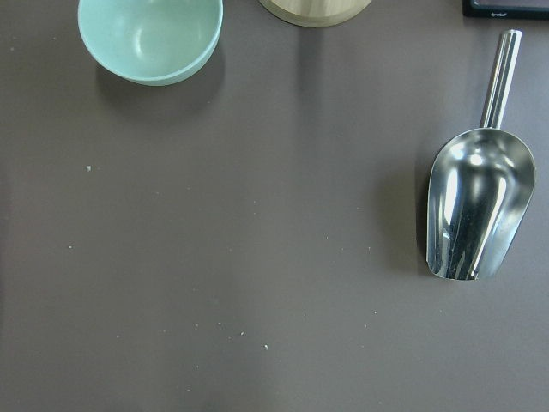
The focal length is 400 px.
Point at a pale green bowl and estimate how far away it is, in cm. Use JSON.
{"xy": [151, 42], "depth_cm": 41.1}
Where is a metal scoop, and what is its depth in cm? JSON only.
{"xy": [483, 172], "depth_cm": 38.2}
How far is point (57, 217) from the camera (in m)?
0.41
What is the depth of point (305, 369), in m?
0.39
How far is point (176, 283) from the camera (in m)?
0.40
